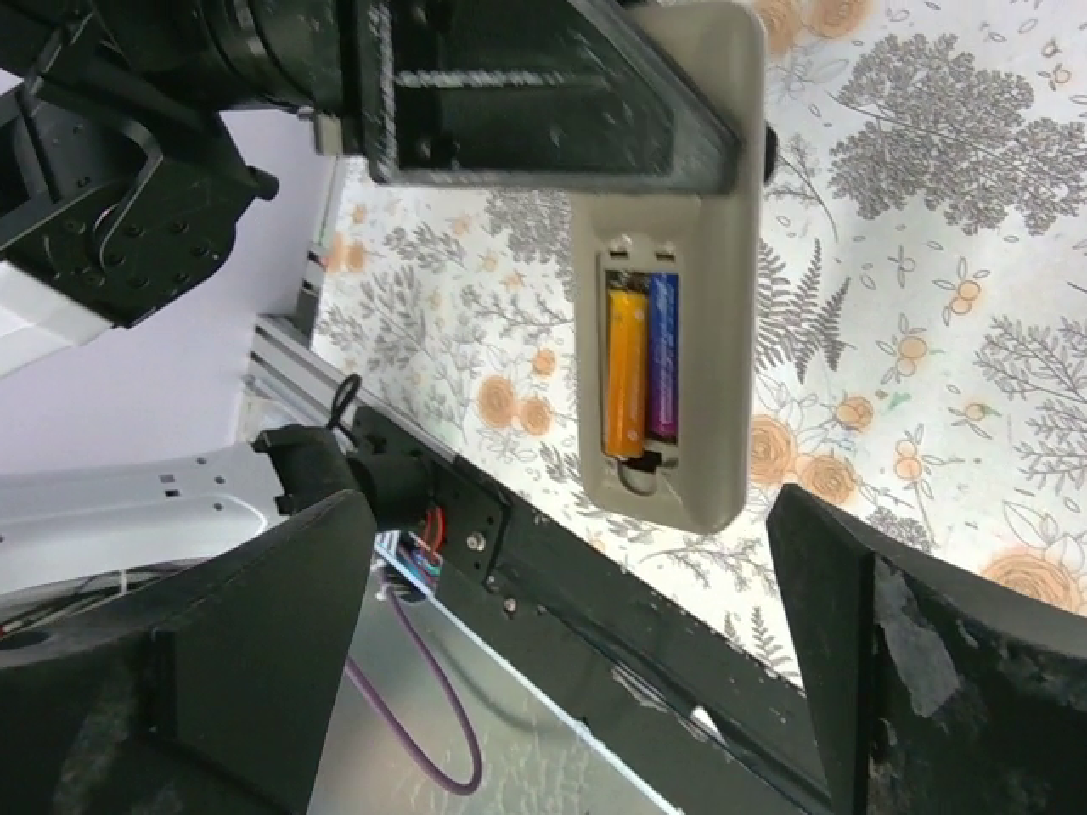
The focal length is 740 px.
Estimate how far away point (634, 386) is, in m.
0.190
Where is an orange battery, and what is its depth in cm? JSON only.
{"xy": [624, 399], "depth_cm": 19.1}
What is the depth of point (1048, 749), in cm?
6.2
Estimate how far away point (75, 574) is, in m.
0.398
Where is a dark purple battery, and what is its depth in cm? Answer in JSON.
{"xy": [659, 281], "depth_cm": 18.0}
